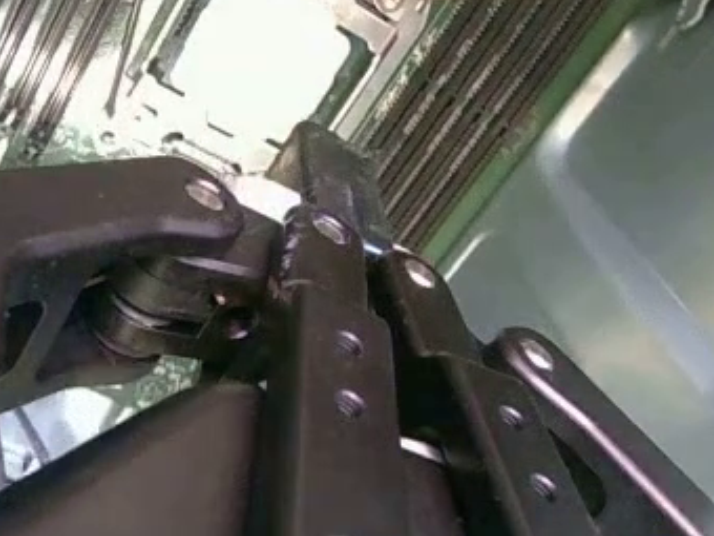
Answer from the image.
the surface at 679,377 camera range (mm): 190
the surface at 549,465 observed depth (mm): 93
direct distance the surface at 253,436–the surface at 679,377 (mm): 134
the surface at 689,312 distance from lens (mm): 197
